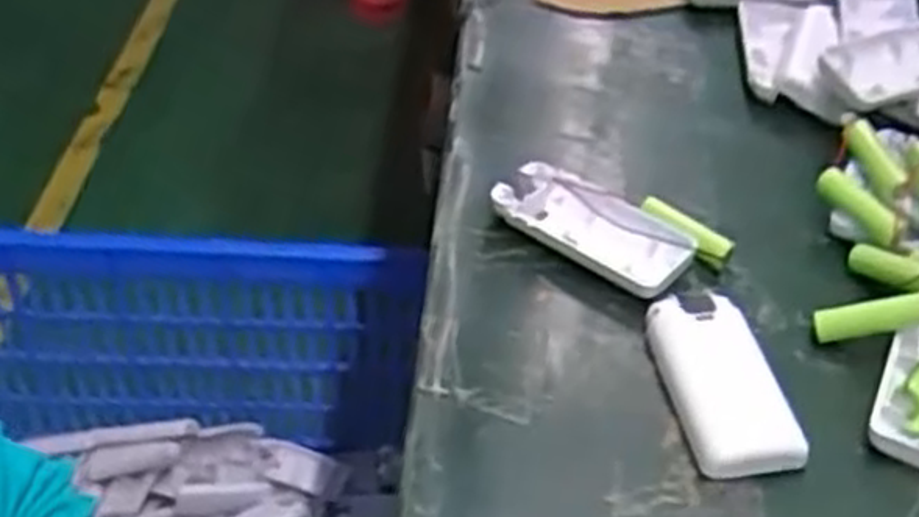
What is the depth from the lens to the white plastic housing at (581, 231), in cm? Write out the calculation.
Edge pixels: (497, 182), (676, 281)
True size parallel to the image plane ≈ 9.3 cm
Size in the image = √((676 − 497)² + (281 − 182)²) = 205 px
Focal length ≈ 1130 px
Distance = focal length × true size / size in the image = 1130 × 9.3 / 205 = 51.3 cm
